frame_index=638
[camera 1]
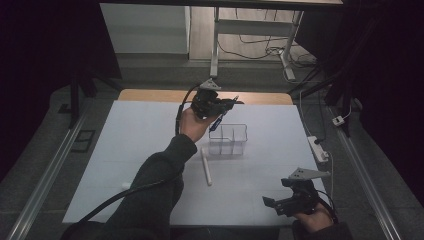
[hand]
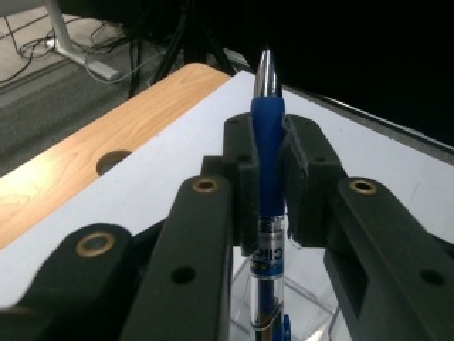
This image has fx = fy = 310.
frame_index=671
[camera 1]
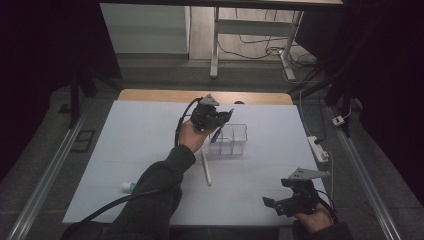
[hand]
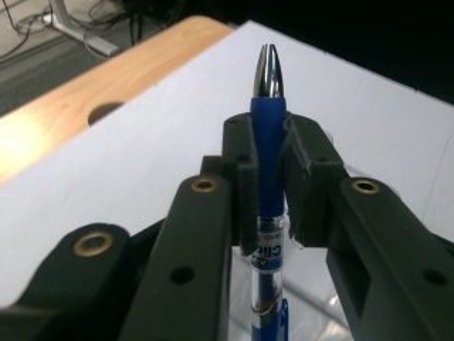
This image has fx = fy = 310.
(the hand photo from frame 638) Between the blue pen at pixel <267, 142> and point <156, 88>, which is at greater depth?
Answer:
It would be point <156, 88>.
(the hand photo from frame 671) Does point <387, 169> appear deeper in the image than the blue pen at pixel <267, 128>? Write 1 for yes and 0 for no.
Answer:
1
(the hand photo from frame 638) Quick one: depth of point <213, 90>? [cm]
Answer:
Around 49.3 centimetres.
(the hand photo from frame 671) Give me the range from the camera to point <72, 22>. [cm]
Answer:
The camera is 160.0 centimetres from point <72, 22>.
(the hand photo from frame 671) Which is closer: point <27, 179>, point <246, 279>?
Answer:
Point <246, 279>.
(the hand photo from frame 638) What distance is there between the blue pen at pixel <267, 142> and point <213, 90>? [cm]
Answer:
40.5 centimetres
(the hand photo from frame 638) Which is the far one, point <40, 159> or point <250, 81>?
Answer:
Probably point <250, 81>.
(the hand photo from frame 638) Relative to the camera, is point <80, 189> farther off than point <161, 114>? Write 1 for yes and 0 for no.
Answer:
0
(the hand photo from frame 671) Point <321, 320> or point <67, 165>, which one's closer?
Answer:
Point <321, 320>, by the look of it.
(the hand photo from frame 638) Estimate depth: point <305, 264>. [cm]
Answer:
28.8 centimetres from the camera.
